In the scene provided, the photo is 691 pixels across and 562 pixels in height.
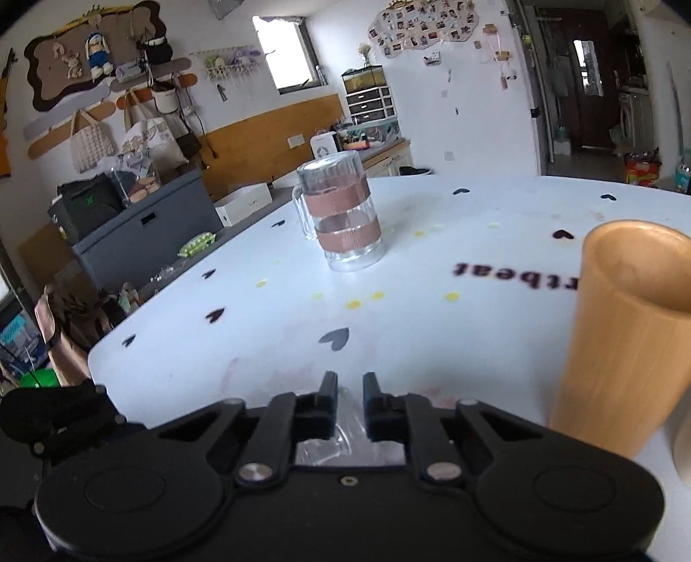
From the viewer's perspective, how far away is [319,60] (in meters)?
2.246

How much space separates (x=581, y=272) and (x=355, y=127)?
8.233ft

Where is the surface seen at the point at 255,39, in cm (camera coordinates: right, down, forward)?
(-70.6, -189.2, 169.2)

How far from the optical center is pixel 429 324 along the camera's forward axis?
256 mm

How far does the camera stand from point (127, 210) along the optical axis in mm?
1094

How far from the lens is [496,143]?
1964mm

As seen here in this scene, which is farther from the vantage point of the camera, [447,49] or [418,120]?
[418,120]

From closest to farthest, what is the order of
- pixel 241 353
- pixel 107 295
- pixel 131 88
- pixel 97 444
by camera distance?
pixel 97 444
pixel 241 353
pixel 107 295
pixel 131 88

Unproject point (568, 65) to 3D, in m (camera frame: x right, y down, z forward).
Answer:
(2.479, -2.699, 2.306)

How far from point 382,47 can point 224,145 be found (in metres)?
1.435

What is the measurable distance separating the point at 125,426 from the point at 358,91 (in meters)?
2.640

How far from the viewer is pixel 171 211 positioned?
127.3 centimetres

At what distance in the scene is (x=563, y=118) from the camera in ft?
9.057

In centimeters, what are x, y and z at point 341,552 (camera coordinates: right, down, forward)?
(-0.2, 4.0, 4.0)

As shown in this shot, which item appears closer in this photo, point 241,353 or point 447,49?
point 241,353

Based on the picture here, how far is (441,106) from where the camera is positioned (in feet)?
6.644

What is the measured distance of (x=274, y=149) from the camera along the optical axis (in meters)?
2.083

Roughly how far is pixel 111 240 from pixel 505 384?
57.12 inches

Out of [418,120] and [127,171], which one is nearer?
[127,171]

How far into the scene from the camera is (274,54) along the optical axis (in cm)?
194.0

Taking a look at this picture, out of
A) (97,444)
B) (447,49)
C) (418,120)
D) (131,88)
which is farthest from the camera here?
(418,120)

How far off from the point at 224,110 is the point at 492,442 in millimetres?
2236

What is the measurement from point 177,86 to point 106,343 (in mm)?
1797
